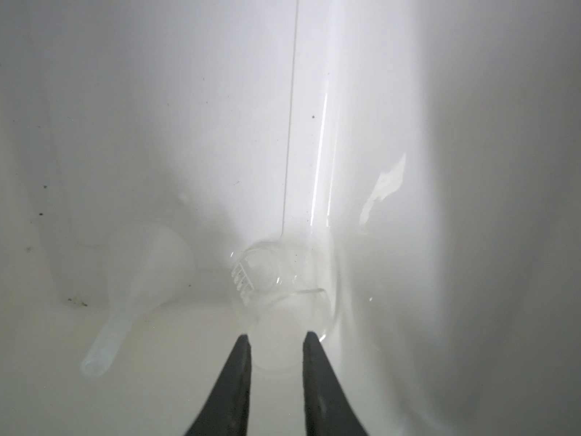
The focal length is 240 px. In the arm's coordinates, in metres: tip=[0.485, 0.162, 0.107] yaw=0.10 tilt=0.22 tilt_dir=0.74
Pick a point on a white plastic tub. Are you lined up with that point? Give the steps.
White plastic tub: at (298, 99)
Where the gripper would land: (247, 241)
Offset right in the image ≈ 0.034 m
Offset up in the image ≈ 0.089 m
Image right, in the arm's axes = (cos(yaw), sin(yaw)) = (cos(0.10), sin(0.10)) = (0.995, 0.100)
Image up, in the arm's axes = (-sin(yaw), cos(yaw)) = (-0.100, 0.995)
Move = offset right · image right + offset up · image up = 0.034 · (0.995, 0.100) + 0.089 · (-0.100, 0.995) = (0.025, 0.092) m
New position = tip + move = (0.485, 0.162) + (0.025, 0.092) = (0.510, 0.254) m
Length of the move = √(0.025² + 0.092²) = 0.095 m
Lined up (within 0.02 m)? 0.095 ≥ 0.02, so no
